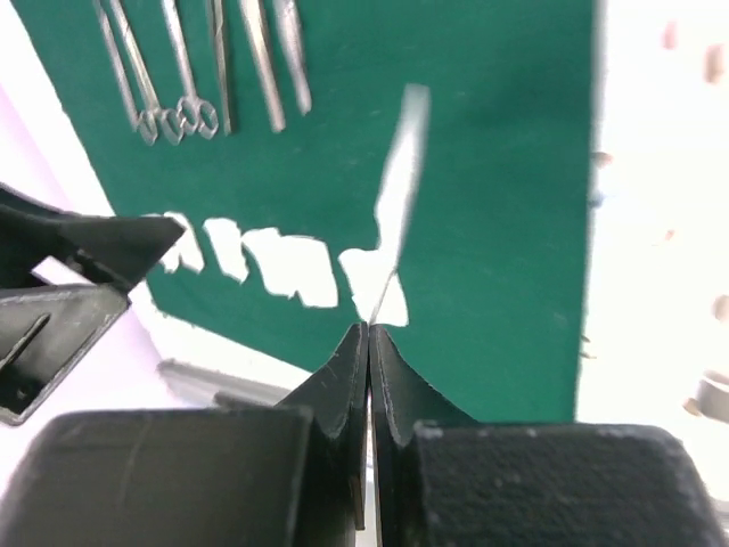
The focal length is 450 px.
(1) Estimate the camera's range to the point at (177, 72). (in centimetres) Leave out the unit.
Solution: 38.7
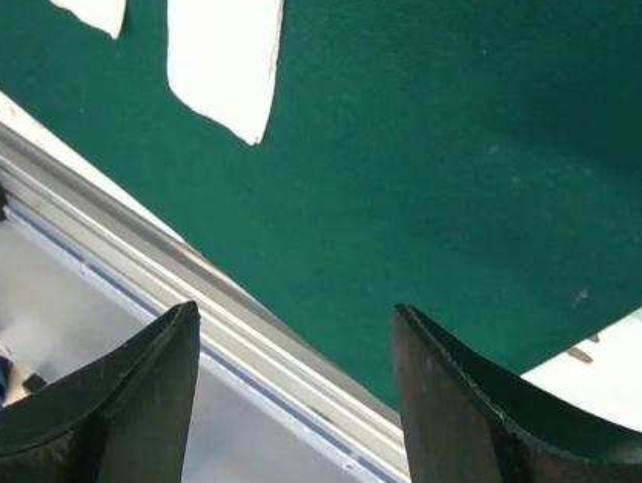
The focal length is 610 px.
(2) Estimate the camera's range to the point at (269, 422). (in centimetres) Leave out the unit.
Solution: 43.4
